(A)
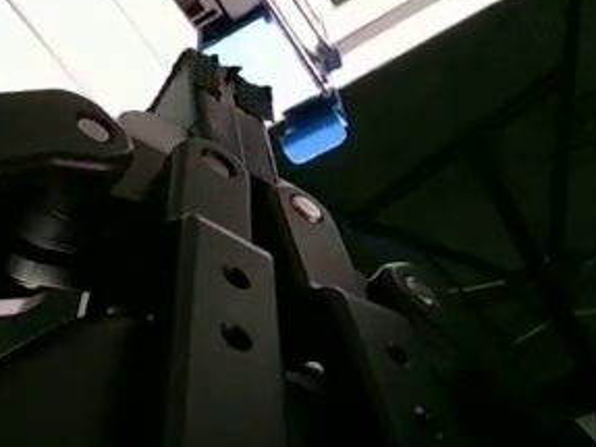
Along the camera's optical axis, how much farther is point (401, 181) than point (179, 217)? Around 133.2 centimetres
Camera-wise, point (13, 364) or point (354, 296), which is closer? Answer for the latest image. Point (13, 364)
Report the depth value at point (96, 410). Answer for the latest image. Around 7.6 centimetres
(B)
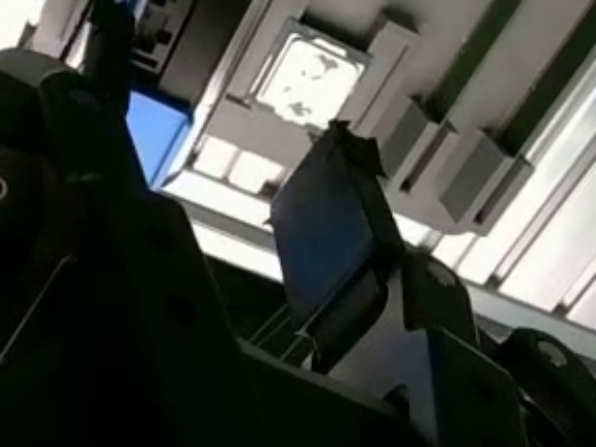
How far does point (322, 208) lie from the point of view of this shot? Around 14.2 centimetres
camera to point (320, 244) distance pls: Around 13.7 centimetres
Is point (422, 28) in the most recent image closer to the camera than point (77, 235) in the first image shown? Nope
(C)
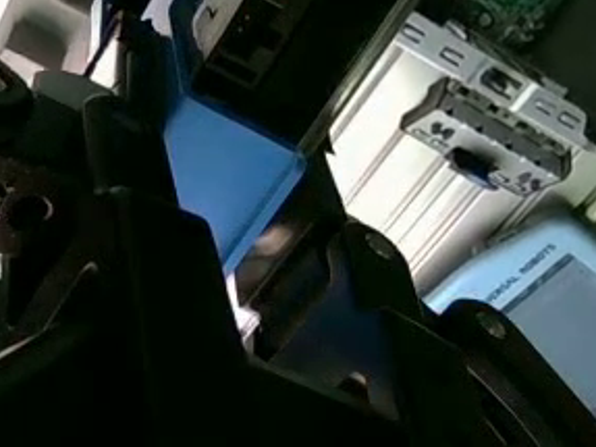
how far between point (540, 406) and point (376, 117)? Around 48.0 centimetres
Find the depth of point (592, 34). Around 49.5 centimetres
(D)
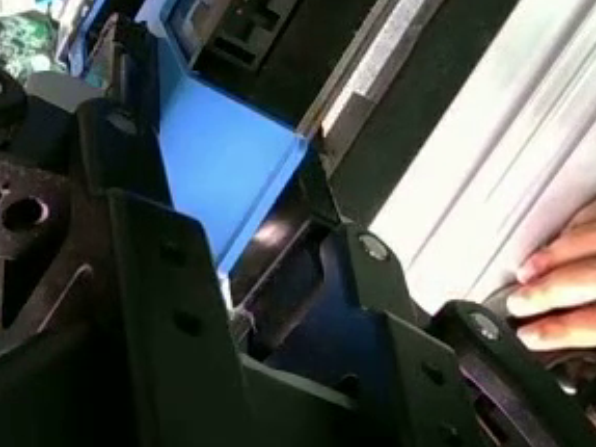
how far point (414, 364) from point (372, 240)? Around 3.6 centimetres
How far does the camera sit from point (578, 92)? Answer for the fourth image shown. Around 44.4 centimetres
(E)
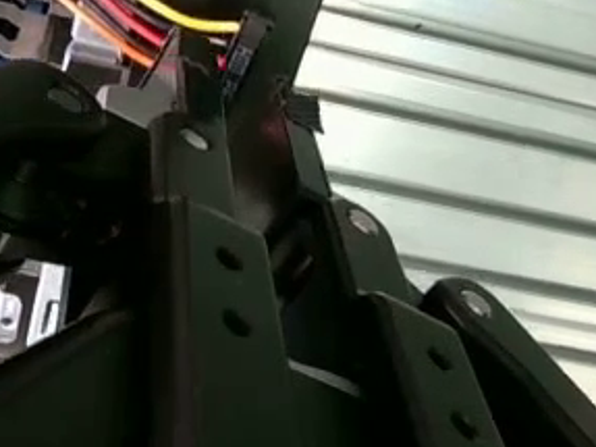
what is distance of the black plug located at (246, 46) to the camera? Around 16.4 centimetres
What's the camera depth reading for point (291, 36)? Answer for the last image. Around 17.5 centimetres
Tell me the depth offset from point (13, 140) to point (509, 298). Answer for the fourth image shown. Around 37.1 centimetres
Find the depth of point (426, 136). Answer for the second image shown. Around 32.8 centimetres
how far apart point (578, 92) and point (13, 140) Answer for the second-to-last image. Around 38.9 centimetres
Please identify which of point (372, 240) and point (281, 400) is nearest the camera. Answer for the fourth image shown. Point (281, 400)
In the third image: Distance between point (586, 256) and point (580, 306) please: Around 5.0 centimetres
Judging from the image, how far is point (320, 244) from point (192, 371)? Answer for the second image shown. Around 6.5 centimetres
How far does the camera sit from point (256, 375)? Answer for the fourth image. Around 9.2 centimetres
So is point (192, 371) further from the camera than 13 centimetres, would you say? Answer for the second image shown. Nope
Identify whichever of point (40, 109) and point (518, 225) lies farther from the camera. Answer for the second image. Point (518, 225)
